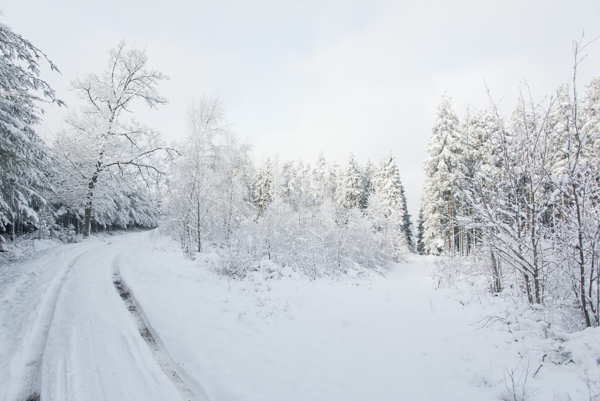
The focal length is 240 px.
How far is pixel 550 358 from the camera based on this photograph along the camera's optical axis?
343cm

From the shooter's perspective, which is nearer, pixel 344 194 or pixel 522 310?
pixel 522 310

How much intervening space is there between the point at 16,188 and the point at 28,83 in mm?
5102

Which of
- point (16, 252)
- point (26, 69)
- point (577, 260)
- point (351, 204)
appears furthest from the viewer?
point (351, 204)

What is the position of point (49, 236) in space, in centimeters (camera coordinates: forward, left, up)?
(1716, 1776, -257)

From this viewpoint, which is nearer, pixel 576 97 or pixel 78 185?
pixel 576 97

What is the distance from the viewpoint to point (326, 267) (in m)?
12.2

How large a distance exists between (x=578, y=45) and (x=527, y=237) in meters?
3.35

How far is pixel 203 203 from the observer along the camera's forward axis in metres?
13.7

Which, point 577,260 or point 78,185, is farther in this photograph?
point 78,185

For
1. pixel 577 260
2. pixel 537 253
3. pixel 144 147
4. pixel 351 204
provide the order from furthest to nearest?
pixel 351 204 → pixel 144 147 → pixel 537 253 → pixel 577 260

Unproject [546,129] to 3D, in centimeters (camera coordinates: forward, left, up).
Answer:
(434, -442, 127)

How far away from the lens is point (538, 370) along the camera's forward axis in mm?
3174

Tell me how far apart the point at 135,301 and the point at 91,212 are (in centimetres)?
2219

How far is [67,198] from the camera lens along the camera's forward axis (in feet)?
63.4

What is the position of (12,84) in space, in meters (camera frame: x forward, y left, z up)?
(7.95, 9.42, 3.81)

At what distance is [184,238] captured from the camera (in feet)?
49.8

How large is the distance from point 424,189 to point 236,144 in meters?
19.0

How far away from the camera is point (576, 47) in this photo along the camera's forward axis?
3705 mm

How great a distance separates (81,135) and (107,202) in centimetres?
559

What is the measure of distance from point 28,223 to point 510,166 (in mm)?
23409

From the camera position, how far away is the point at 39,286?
6.22 m

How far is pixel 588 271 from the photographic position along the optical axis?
3.91m
